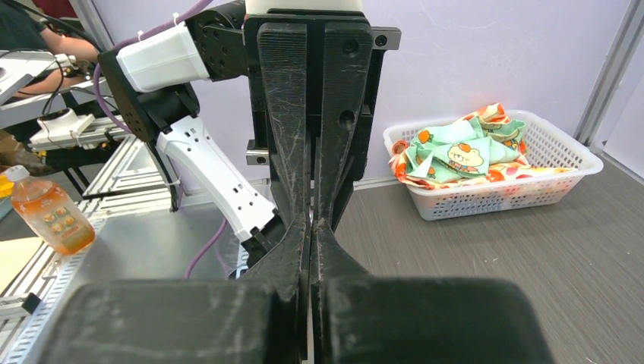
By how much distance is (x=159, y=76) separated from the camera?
1.231 feet

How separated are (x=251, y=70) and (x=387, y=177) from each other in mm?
649

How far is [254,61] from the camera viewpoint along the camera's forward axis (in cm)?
16.5

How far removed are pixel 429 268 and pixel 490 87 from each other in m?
0.445

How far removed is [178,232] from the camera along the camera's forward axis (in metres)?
0.717

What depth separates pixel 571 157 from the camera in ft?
2.059

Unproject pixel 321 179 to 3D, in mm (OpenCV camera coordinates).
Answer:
(2, -3, 159)

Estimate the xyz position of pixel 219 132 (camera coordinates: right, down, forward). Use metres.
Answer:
(-0.221, -0.121, 0.739)

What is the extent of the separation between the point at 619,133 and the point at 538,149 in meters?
0.217

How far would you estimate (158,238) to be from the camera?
0.710m

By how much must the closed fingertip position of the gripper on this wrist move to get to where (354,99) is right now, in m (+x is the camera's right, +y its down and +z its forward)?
(0.021, -0.060, 0.009)

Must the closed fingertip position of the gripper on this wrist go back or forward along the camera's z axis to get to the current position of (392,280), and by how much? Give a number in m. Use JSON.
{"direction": "back", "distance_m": 0.114}

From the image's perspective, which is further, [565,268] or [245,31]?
[565,268]

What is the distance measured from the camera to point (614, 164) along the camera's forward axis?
73.0cm

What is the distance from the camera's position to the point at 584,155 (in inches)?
23.72

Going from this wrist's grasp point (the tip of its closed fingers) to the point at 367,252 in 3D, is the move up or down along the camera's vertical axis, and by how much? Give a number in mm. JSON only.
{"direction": "down", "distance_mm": 106}

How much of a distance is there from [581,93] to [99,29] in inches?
40.17

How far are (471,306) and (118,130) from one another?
131.2cm

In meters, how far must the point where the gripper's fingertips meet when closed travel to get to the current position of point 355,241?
0.504

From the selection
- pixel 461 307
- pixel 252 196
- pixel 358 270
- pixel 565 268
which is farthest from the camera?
pixel 565 268

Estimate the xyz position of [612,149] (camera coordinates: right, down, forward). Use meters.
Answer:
(0.696, -0.086, 0.768)

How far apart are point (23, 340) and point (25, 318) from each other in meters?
0.047

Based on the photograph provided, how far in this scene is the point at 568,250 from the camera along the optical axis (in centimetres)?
56.7

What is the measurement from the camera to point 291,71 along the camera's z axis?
15.3 cm

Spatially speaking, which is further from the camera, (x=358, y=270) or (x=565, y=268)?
(x=565, y=268)

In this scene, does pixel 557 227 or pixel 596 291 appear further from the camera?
pixel 557 227

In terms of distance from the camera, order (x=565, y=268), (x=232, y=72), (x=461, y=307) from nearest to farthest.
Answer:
(x=461, y=307) → (x=232, y=72) → (x=565, y=268)
